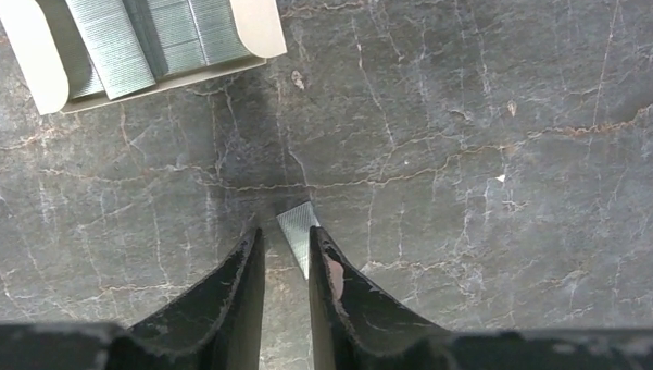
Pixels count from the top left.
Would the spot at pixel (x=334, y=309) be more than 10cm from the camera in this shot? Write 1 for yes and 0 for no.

0

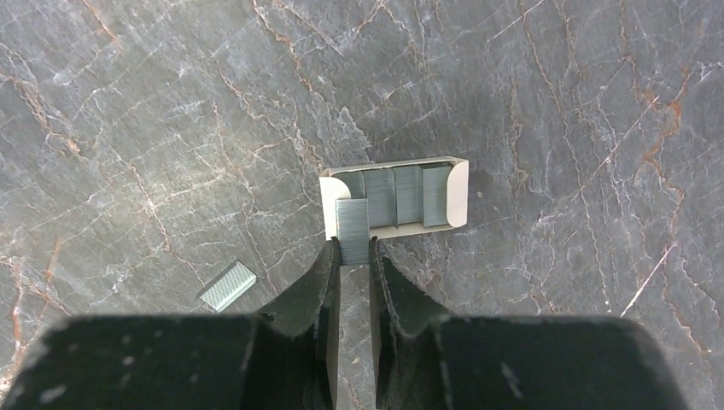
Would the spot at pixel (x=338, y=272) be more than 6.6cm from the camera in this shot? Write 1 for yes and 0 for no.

1

